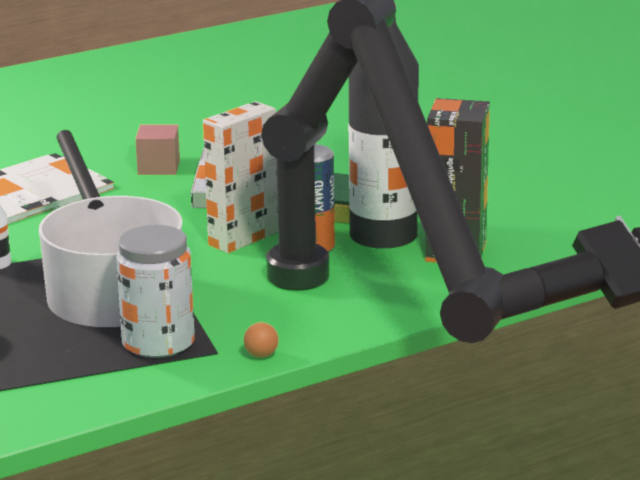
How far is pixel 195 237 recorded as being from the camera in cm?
242.9

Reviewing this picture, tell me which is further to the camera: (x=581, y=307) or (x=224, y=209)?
(x=581, y=307)

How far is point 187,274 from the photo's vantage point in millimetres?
2105

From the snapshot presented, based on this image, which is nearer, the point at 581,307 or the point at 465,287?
the point at 465,287

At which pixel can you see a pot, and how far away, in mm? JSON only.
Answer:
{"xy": [93, 231], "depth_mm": 2318}

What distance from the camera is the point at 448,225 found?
6.495 feet

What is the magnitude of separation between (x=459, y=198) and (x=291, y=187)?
21.6 centimetres

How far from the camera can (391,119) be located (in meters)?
2.051

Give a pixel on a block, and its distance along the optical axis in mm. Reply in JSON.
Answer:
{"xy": [157, 149], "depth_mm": 2604}

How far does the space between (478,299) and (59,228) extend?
0.607m

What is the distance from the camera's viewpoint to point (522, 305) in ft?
6.434

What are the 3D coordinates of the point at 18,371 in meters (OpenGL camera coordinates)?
(-0.339, -0.148, -2.103)

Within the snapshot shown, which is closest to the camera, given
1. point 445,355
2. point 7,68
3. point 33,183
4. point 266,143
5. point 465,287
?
point 465,287

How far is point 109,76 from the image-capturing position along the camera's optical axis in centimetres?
299.1

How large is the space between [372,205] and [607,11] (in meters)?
1.050

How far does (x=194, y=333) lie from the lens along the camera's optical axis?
218.0 cm

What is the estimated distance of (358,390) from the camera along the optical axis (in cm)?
343.5

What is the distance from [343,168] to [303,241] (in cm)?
37.9

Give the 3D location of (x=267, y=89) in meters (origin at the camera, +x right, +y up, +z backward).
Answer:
(-0.082, 0.235, -2.926)
